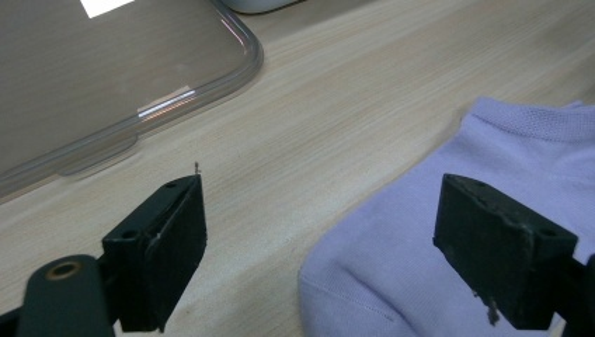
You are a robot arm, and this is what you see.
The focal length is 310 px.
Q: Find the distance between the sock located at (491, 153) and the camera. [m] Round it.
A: ~0.17 metres
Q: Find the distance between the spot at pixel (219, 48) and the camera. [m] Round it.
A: ~0.21 metres
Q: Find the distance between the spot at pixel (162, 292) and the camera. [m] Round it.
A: ~0.07 metres
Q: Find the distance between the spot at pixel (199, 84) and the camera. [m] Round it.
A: ~0.19 metres
